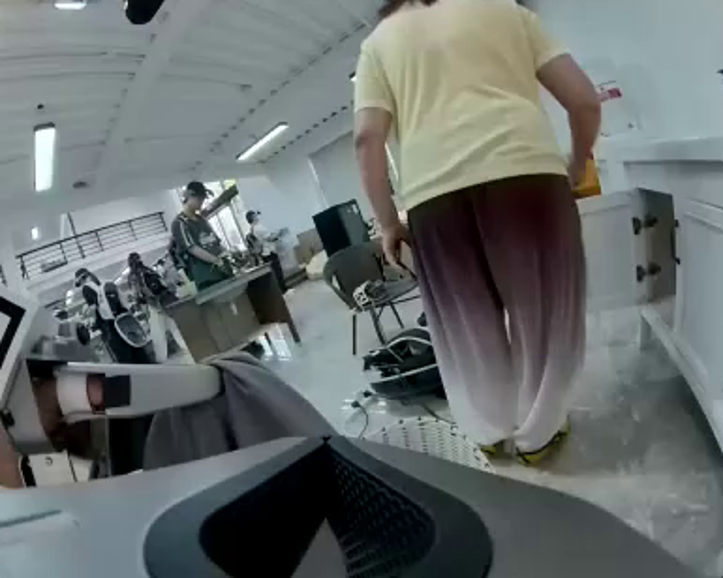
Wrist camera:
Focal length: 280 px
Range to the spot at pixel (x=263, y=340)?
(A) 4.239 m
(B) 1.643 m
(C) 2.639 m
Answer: C
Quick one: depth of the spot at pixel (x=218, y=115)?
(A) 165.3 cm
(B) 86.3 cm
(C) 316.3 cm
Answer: C
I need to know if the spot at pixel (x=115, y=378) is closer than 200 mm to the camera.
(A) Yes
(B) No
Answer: A
